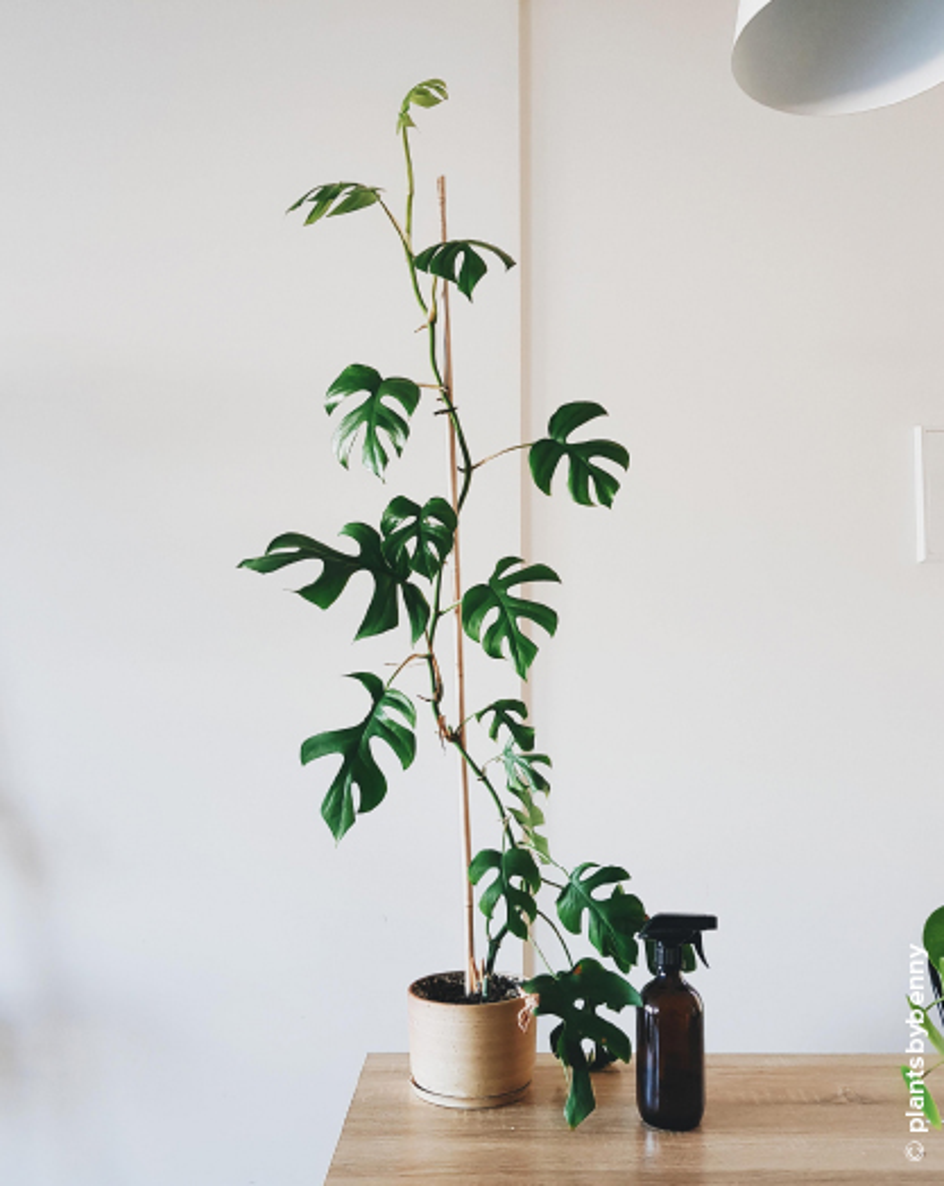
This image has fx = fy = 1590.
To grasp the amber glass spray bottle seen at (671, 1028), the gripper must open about 0.2 feet.
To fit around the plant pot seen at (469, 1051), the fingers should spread 0.4 feet.
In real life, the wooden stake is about 2.8 feet long.
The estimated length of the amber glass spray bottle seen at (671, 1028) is 0.7 feet.
